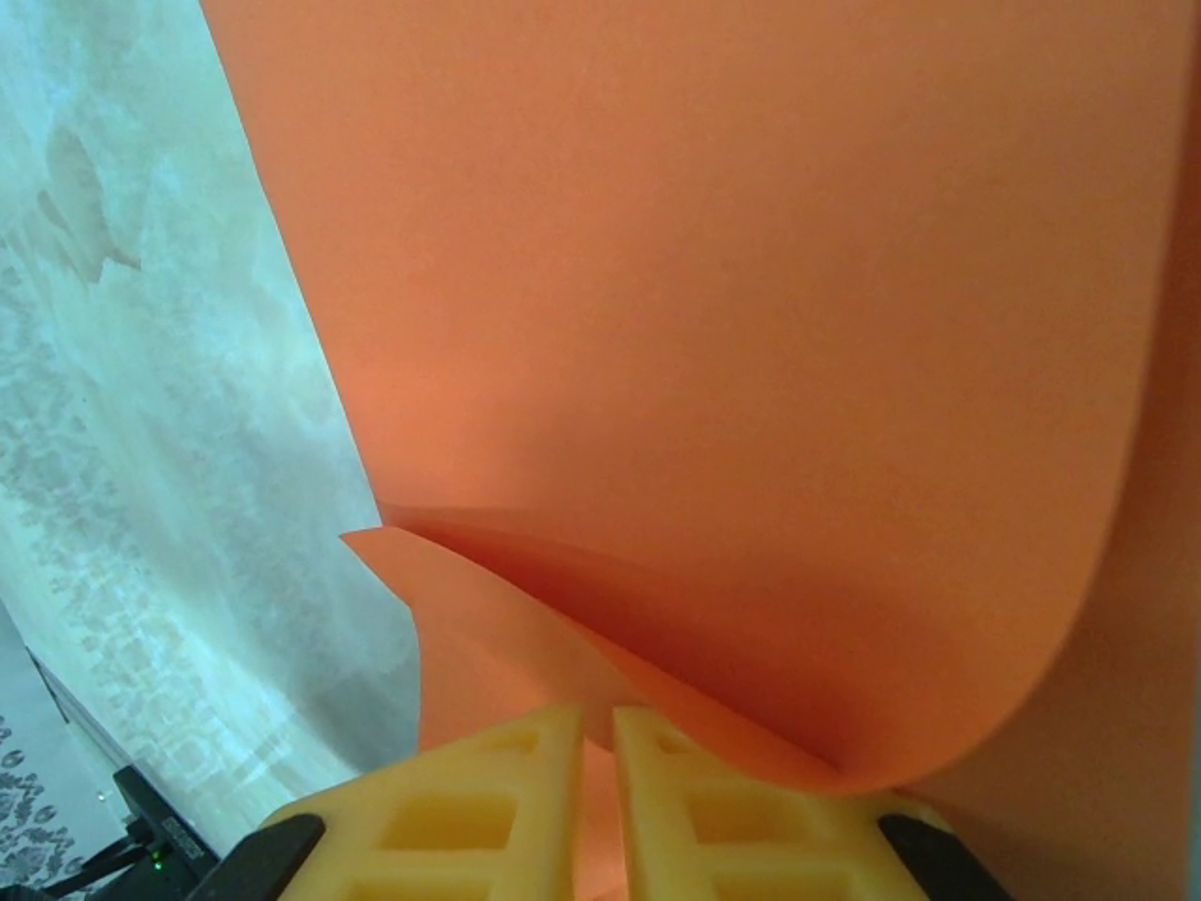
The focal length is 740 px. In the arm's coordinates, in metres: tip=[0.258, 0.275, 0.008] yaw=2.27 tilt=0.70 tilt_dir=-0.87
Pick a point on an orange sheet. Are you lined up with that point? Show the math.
Orange sheet: at (736, 318)
Spot straight below the gripper: (608, 735)
Offset right in the image ~ 0.015 m
Offset up in the image ~ 0.057 m
Image right, in the arm's axes = (cos(yaw), sin(yaw)) = (cos(2.27), sin(2.27)) = (-0.644, 0.765)
Image up, in the arm's axes = (-sin(yaw), cos(yaw)) = (-0.765, -0.644)
Move = offset right * image right + offset up * image up = 0.015 * (-0.644, 0.765) + 0.057 * (-0.765, -0.644) = (-0.053, -0.025) m
New position = tip + move = (0.258, 0.275) + (-0.053, -0.025) = (0.205, 0.250) m
Distance to move = sqrt((-0.053)**2 + (-0.025)**2) = 0.059 m
Lined up (within 0.02 m)? 0.059 >= 0.02, so no
